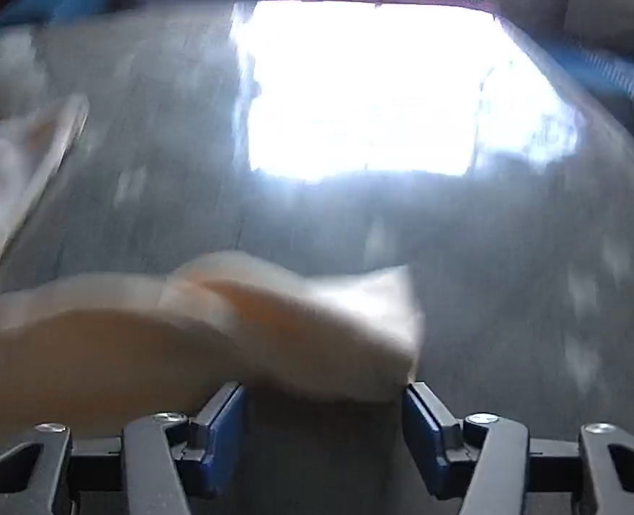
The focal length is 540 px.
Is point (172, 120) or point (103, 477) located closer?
point (103, 477)

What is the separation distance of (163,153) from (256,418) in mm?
205

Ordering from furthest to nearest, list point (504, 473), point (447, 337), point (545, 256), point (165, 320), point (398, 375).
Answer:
point (545, 256) → point (447, 337) → point (398, 375) → point (165, 320) → point (504, 473)

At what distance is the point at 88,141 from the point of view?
1.105 ft

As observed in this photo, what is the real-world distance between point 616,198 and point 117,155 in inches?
12.72

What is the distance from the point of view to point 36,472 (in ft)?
0.229

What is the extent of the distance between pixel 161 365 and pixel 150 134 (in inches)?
9.00

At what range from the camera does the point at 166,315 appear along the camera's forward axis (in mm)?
153

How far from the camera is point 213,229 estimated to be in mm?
265

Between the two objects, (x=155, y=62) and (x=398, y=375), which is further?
(x=155, y=62)

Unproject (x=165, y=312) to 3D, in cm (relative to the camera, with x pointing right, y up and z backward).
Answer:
(-4.5, -1.6, -15.3)

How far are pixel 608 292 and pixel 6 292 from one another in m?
0.297

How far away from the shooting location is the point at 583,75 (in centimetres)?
142.3

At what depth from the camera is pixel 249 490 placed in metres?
0.161

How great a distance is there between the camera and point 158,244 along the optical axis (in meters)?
0.256

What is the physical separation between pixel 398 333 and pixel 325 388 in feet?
0.102

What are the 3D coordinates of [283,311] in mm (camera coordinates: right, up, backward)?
(-10, -17, -166)

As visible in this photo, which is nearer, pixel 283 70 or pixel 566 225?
pixel 566 225

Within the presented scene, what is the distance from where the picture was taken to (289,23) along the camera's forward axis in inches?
21.43

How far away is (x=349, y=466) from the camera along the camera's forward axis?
16.9 centimetres

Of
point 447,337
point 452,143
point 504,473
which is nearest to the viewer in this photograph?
point 504,473

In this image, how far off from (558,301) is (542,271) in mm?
22

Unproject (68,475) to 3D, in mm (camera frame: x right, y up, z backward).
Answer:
(-43, -38, -80)
